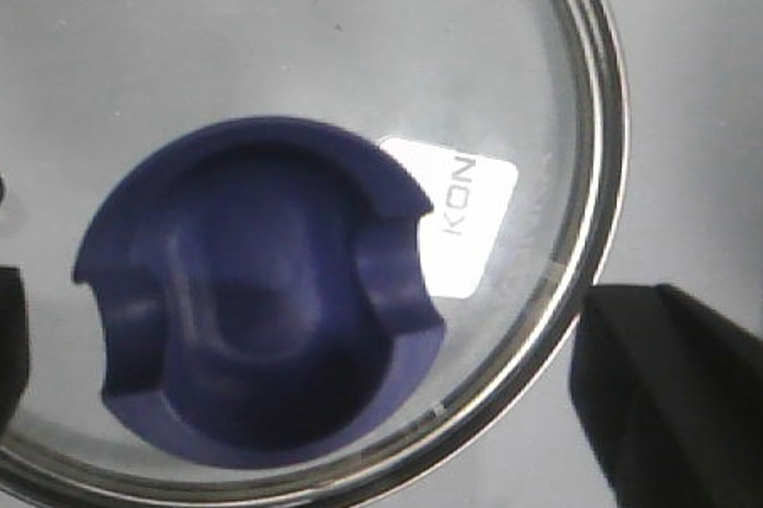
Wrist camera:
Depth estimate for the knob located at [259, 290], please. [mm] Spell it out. One hundred thirty-four millimetres
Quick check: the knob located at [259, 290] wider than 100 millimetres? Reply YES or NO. NO
